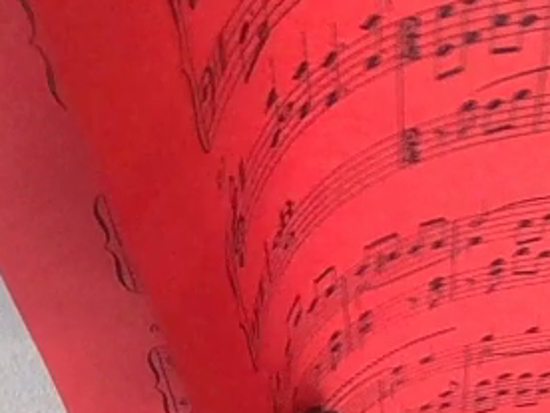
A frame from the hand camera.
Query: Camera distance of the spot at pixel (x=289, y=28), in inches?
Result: About 4.5 inches.
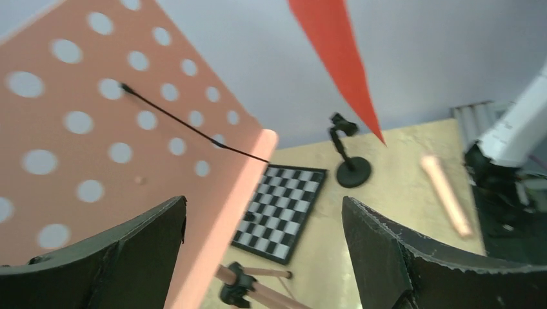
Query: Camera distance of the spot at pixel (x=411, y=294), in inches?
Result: About 2.9 inches.
